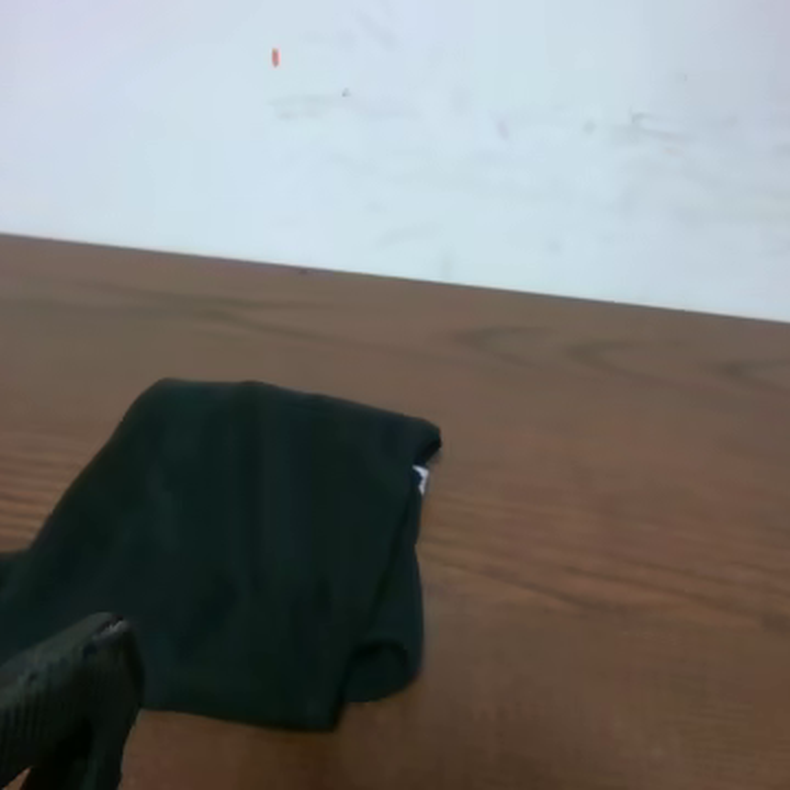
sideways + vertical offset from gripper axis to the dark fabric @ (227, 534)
10.4 centimetres to the left, 11.0 centimetres down
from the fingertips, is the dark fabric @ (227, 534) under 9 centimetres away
no
